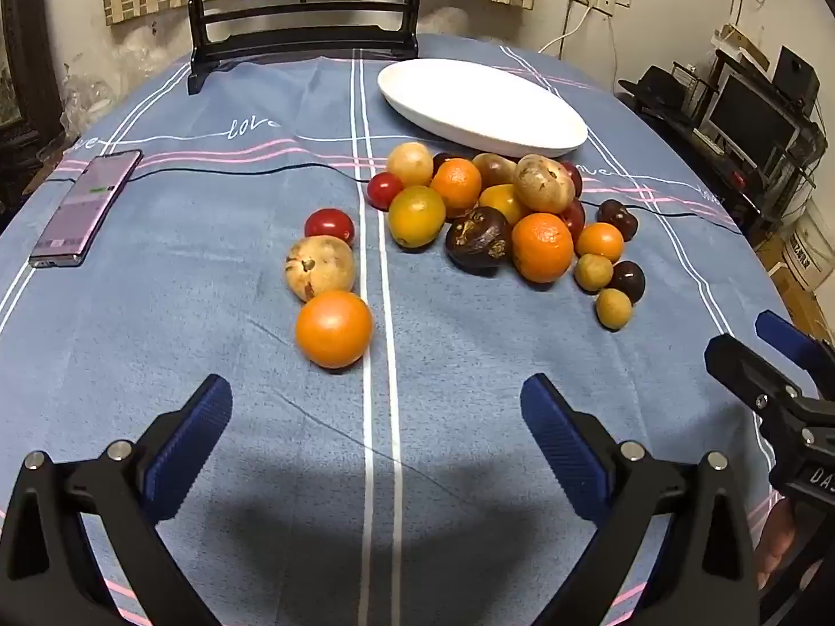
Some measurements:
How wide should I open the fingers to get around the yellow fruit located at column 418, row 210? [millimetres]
38mm
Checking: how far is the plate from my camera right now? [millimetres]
400mm
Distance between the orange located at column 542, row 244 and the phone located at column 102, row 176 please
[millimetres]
398mm
